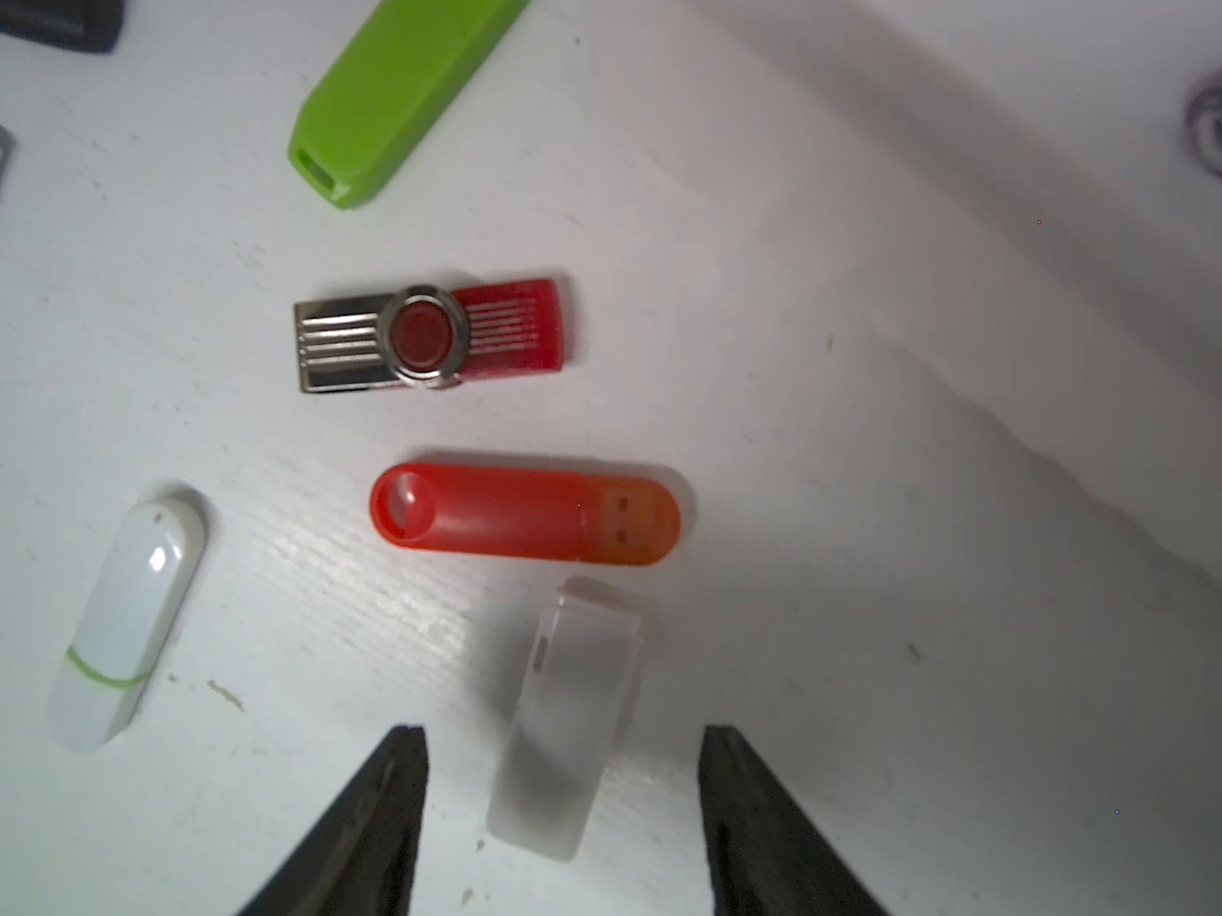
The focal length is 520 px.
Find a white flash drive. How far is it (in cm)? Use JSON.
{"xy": [147, 572], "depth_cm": 11.2}
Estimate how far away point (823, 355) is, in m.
0.105
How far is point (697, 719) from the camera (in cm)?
11.3
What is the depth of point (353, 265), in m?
0.109
